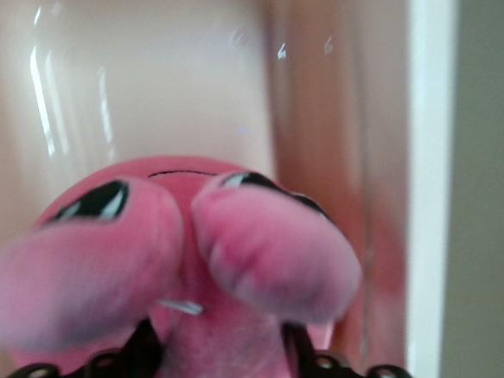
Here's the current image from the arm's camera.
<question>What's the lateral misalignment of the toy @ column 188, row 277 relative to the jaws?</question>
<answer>Left by 1.5cm.</answer>
